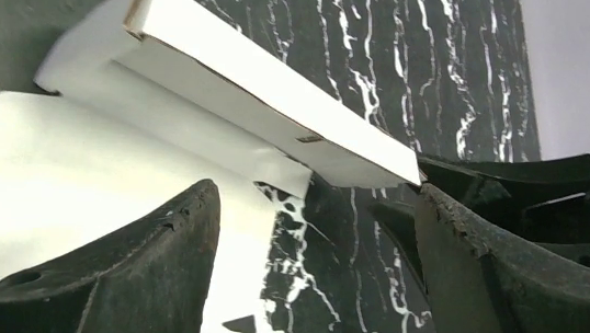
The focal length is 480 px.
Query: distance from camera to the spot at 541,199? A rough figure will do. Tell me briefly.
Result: It's 11 inches away.
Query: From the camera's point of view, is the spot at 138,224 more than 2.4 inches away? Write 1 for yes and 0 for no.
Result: 1
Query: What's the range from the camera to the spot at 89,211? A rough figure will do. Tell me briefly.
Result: Roughly 8 inches.
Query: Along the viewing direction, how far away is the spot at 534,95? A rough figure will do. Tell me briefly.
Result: The depth is 26 inches.
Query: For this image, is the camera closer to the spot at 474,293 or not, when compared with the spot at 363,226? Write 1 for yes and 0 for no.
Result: 1
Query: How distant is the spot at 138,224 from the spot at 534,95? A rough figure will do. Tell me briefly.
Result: ~27 inches
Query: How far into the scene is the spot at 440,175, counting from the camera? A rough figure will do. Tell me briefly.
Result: 11 inches from the camera.
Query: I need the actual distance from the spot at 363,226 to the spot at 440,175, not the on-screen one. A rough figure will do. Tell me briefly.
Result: Roughly 3 inches.
